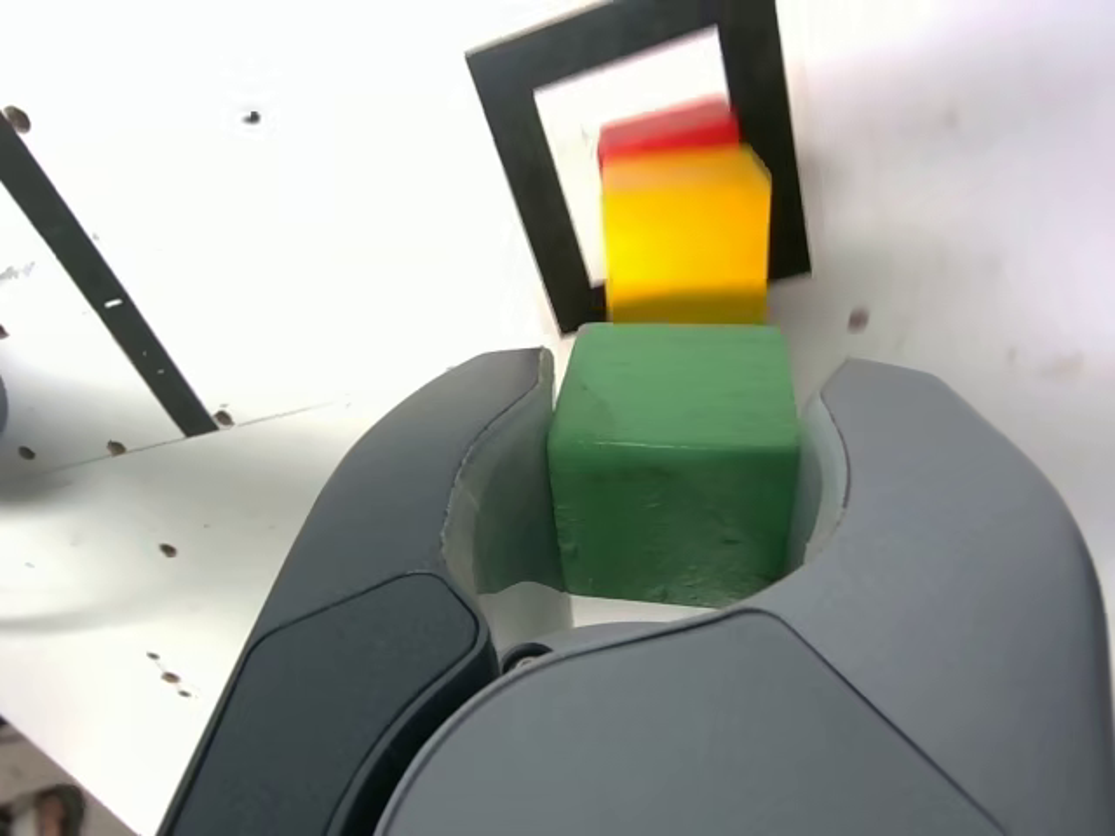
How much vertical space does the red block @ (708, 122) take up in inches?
It stands 1.7 in high.
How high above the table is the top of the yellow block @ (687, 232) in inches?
Its top is 3.3 in up.
